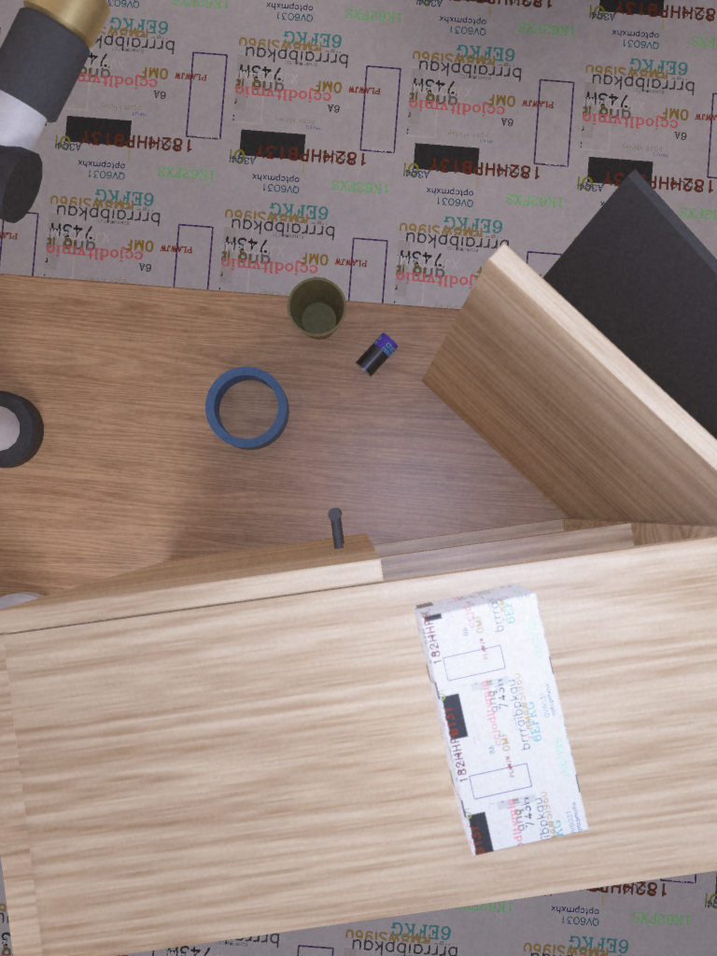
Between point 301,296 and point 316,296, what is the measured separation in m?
0.030

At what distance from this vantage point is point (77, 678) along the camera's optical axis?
1.962 feet

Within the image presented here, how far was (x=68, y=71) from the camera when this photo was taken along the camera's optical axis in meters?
0.894

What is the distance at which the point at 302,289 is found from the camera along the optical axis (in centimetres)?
114.2

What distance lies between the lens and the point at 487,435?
3.781 ft

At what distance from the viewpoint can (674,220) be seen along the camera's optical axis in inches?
29.94

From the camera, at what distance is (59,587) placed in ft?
3.915

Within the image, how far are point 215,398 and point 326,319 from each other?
0.171 metres

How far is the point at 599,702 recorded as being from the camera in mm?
600

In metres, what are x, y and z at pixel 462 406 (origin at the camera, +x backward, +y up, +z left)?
(-1.123, 0.082, -0.120)

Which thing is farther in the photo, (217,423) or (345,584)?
(217,423)

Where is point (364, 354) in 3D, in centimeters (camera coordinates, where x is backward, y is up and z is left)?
(-118.4, 15.0, -0.7)

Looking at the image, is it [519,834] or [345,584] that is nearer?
[519,834]

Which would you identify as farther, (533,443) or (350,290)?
(350,290)

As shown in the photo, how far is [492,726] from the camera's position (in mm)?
530

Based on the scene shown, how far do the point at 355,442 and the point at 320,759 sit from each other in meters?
0.642

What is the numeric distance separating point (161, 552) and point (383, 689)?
650mm
